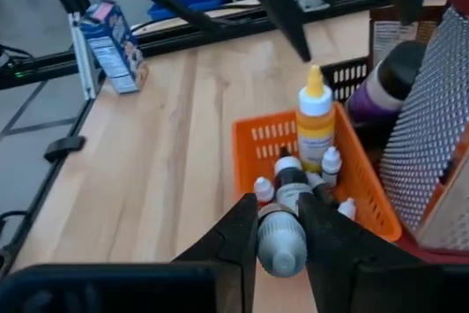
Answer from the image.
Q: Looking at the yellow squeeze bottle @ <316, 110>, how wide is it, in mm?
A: I'd say 33mm.
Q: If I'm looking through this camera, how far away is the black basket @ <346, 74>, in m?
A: I'd say 0.343m.
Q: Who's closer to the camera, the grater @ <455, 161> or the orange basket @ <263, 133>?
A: It looks like the grater is nearer.
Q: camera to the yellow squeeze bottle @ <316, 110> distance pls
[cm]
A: Depth: 24.0cm.
